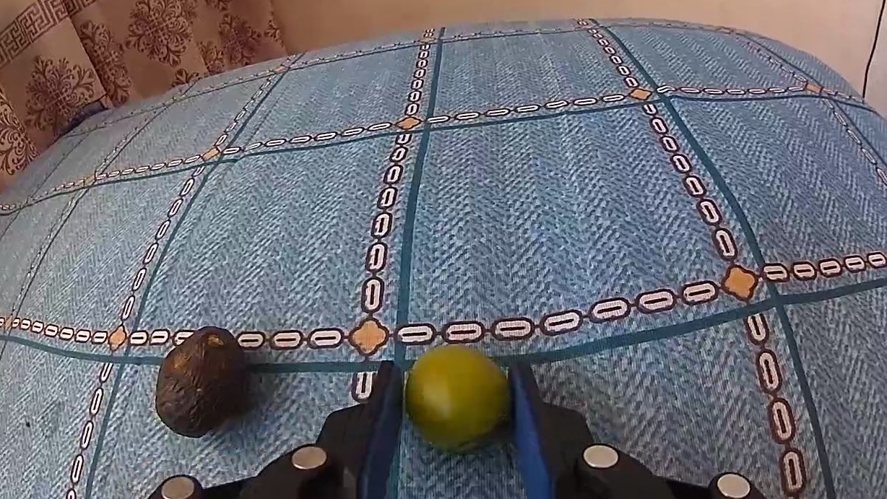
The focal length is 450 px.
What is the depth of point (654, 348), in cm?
12.3
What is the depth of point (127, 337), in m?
0.156
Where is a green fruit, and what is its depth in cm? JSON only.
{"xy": [456, 401], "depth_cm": 10.4}
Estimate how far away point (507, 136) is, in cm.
20.4
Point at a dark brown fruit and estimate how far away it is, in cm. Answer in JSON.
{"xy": [199, 394], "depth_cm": 11.2}
